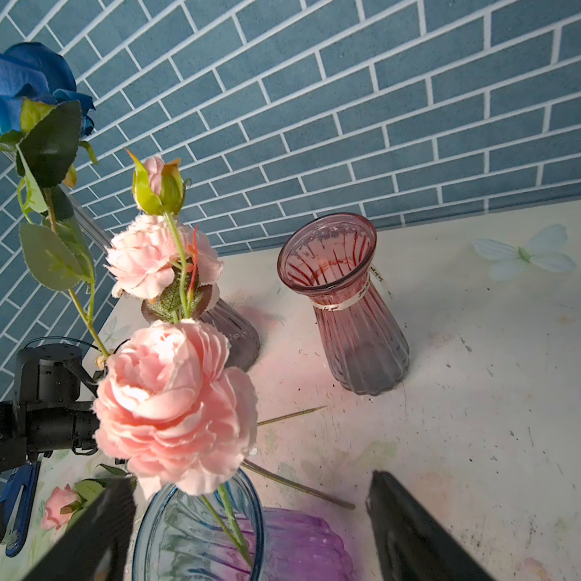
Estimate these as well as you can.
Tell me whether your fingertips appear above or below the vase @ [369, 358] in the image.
The fingertips appear below the vase @ [369, 358] in the image.

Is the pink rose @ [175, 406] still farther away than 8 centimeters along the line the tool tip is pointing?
no

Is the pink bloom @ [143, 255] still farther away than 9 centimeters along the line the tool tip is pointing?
yes

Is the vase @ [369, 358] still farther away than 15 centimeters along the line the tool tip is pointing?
yes

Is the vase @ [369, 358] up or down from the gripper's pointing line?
You'd move down.

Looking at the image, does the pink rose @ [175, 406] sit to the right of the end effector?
no

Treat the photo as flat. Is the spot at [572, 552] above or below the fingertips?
The spot at [572, 552] appears below the fingertips in the photo.

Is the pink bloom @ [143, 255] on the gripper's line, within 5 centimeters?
no

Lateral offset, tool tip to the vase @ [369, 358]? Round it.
Something like 15 centimeters right.

